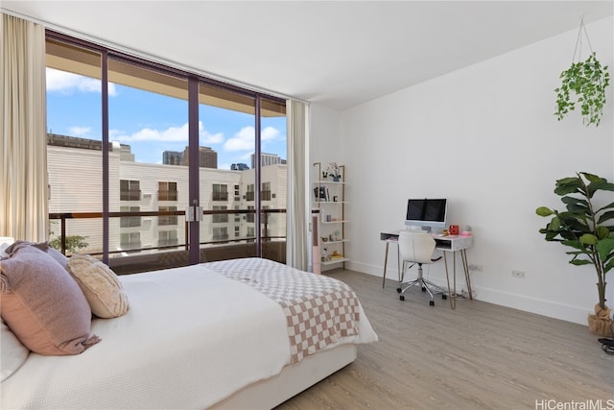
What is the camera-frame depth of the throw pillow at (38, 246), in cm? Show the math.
Opposite edges: (4, 249), (67, 258)
True size parallel to the image plane: about 34.9 cm
Size in pixels = sqrt((67 - 4)^2 + (258 - 249)^2) = 64 px
Focal length: about 290 px
Distance = focal length * true size / size in pixels = 290 * 34.9 / 64 = 158.1 cm
